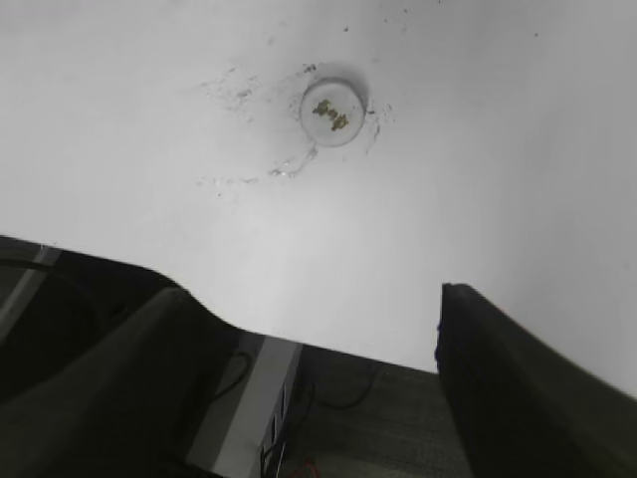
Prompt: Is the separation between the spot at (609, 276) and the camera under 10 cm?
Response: No

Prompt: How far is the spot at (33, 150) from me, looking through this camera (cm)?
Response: 23.7 cm

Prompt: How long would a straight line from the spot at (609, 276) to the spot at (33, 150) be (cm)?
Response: 28.5 cm

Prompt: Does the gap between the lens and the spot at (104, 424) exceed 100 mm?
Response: No

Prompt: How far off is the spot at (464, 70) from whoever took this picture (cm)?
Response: 21.0 cm

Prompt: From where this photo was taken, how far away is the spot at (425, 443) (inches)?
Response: 40.4 in

